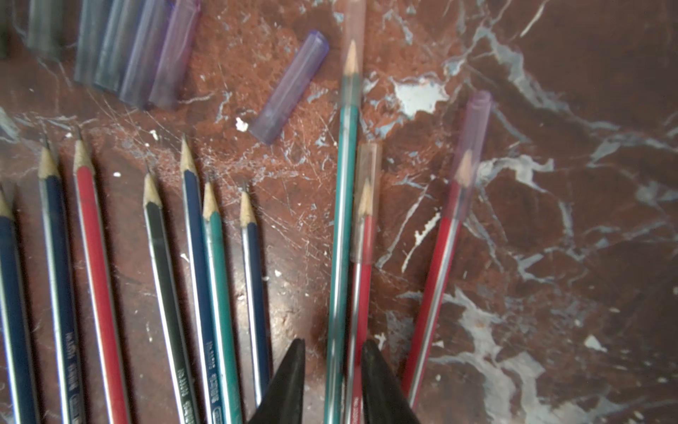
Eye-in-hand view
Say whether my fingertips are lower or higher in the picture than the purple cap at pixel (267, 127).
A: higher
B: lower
B
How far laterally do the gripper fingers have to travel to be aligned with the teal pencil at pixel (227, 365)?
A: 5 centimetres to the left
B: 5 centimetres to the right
A
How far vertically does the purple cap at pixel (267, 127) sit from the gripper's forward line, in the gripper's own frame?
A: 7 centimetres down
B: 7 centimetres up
B
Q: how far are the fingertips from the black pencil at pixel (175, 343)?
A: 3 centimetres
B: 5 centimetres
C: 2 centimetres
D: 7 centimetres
D
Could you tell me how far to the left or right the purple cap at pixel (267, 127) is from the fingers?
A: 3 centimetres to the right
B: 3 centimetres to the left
B
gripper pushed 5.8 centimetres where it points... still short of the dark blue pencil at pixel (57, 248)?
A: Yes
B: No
B
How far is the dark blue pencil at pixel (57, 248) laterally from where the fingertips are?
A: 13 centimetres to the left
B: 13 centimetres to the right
A
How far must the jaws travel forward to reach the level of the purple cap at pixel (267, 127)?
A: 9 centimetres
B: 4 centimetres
B
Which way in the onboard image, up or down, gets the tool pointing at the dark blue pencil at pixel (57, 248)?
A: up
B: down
A
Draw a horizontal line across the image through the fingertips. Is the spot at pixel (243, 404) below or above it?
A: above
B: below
B
